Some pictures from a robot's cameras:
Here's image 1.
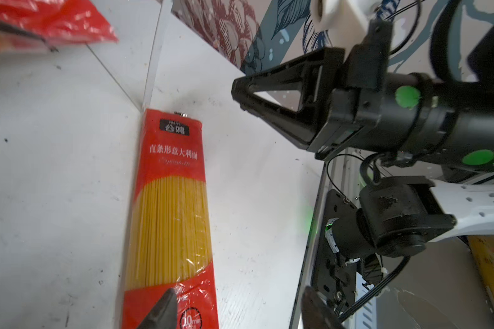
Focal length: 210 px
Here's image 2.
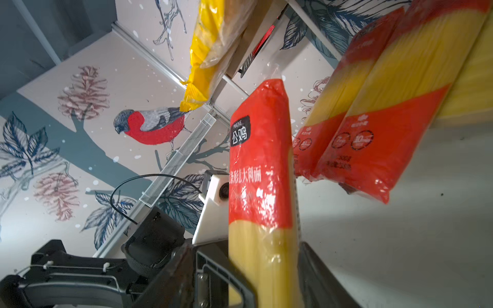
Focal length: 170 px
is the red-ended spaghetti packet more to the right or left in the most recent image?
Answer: right
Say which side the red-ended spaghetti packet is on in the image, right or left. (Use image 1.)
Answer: left
